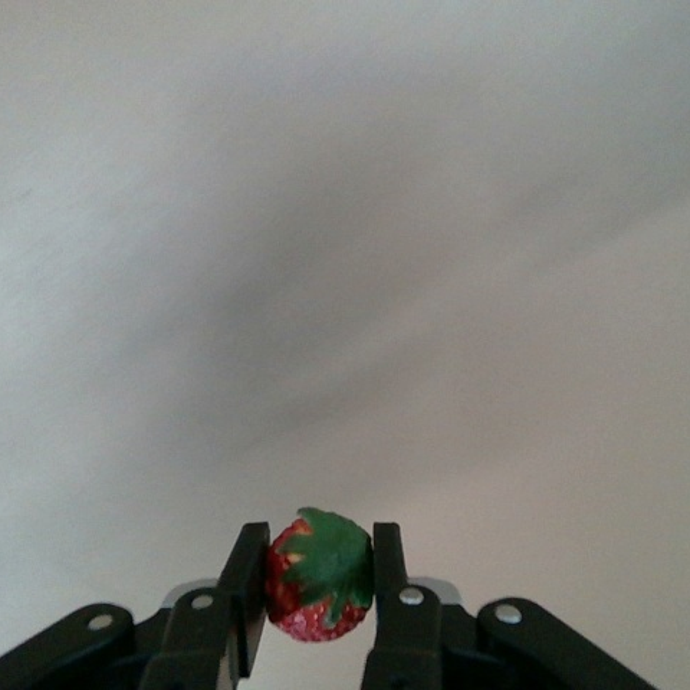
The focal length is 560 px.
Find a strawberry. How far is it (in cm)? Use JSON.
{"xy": [319, 559], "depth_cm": 14.0}
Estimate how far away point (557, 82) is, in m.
0.231
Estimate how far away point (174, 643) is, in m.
0.100
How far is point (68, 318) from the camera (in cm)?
30.6
